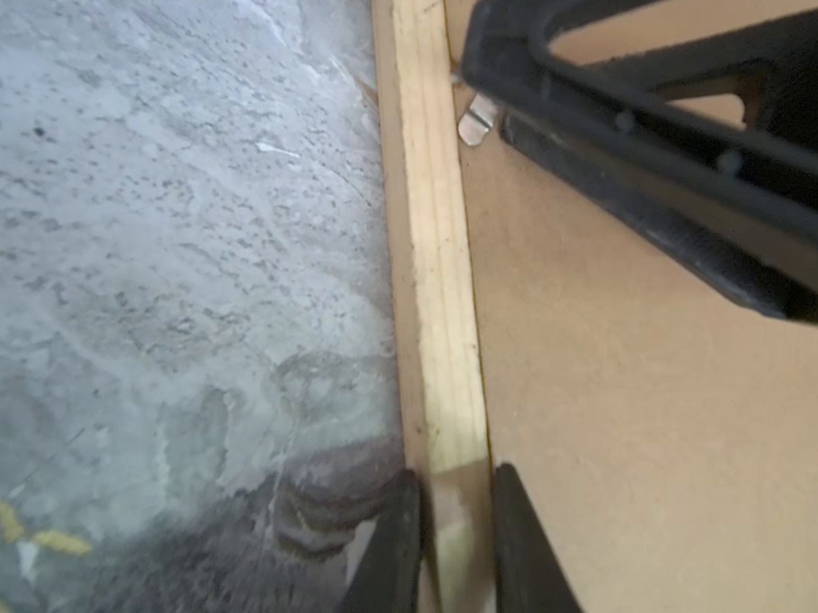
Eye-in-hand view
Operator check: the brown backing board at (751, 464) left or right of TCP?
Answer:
right
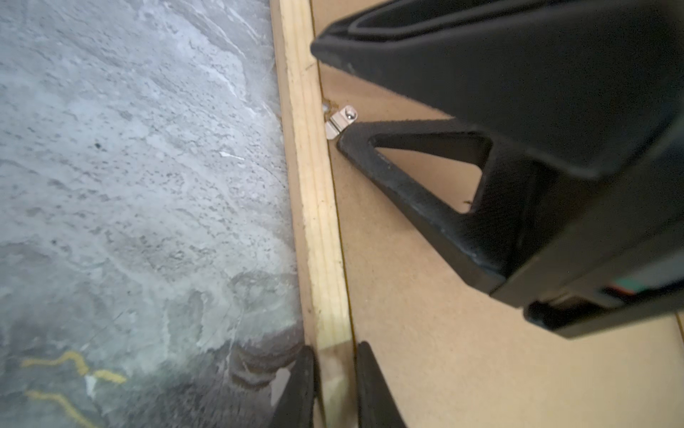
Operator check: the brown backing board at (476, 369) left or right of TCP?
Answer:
right
